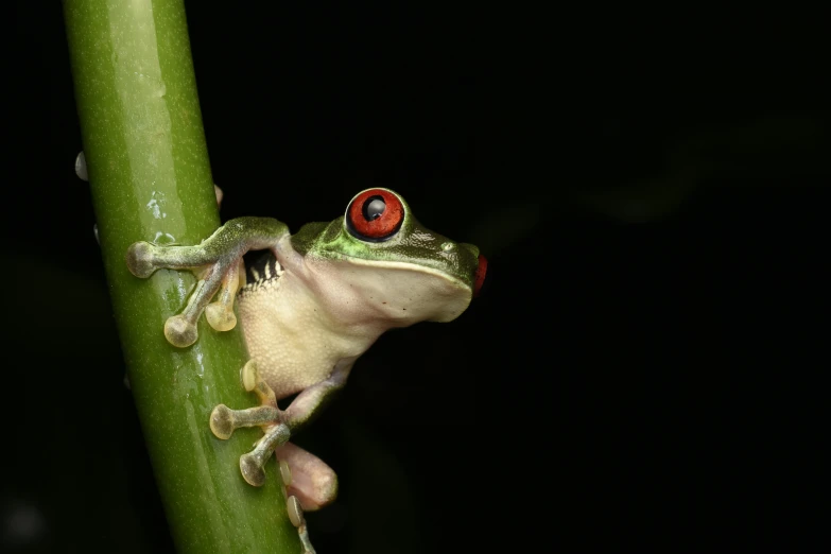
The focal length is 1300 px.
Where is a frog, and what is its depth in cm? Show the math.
Position in the image: (309, 315)
Edge pixels: (210, 414), (414, 217)
Apparent size = √((414 − 210)² + (414 − 217)²) = 284 px
True size ≈ 3.1 cm
Depth = focal length × true size / apparent size = 1300 × 3.1 / 284 = 14.2 cm
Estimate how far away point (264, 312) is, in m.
0.149
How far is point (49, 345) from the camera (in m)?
0.184
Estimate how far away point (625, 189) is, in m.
0.202
